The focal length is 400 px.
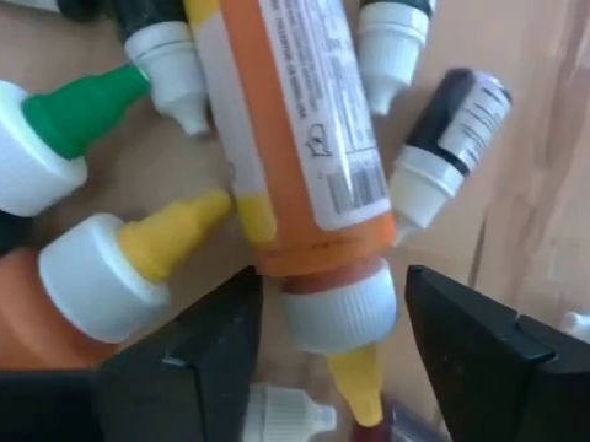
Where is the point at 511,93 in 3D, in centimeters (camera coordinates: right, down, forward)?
(6.4, -3.8, 11.6)

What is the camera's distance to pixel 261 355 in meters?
0.12

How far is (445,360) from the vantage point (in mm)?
84

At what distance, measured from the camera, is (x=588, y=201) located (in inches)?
4.71

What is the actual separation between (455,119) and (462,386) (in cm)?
6.1

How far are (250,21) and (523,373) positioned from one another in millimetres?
78

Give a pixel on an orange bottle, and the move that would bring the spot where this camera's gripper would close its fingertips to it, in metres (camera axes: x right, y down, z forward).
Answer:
[290,134], offset (-0.014, -0.035, -0.030)

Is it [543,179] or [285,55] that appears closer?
[285,55]

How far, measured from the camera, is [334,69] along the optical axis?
3.14 inches

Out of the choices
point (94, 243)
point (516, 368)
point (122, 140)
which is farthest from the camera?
point (122, 140)

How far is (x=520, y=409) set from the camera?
0.199 feet

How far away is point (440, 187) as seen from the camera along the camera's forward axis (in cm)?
9.9

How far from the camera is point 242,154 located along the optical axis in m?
0.08

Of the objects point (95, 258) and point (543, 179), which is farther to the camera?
point (543, 179)

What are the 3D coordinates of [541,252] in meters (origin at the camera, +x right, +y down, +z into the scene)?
(0.076, 0.010, 0.120)

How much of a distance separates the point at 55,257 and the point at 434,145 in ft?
0.29

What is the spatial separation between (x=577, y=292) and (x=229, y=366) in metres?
0.11

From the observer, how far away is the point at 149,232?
3.42 inches
